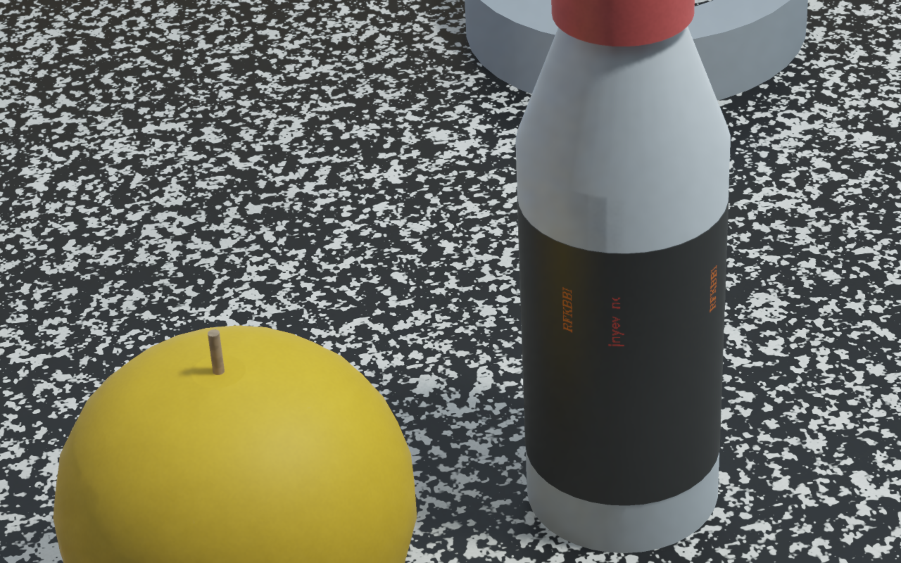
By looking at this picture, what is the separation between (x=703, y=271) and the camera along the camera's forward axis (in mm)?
473

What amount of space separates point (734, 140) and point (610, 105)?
217 millimetres

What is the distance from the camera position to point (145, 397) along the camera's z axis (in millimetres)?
454

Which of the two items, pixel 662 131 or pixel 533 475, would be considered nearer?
pixel 662 131

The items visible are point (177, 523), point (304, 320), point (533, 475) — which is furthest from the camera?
point (304, 320)

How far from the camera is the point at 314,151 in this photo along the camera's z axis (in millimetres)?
665

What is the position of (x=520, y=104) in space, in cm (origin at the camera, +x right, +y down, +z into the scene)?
(2.2, -5.6, 68.2)

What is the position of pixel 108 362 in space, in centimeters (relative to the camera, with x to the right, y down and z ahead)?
(-9.2, 2.2, 58.2)

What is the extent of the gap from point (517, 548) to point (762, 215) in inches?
6.17

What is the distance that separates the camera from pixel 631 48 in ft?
1.459

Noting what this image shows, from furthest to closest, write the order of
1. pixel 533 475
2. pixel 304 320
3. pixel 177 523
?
pixel 304 320
pixel 533 475
pixel 177 523

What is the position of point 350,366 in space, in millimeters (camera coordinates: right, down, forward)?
(-22, 19, 476)

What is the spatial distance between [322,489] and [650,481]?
91mm

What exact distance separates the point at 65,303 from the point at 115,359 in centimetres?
3.2

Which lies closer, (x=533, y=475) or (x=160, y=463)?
(x=160, y=463)

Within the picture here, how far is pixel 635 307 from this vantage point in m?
0.470

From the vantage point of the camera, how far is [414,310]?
23.43 inches

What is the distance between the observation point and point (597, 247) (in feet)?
1.516

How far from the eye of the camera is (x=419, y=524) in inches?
20.61

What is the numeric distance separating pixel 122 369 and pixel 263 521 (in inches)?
2.11

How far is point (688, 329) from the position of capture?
47.9 centimetres

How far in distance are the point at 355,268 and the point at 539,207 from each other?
0.154 m
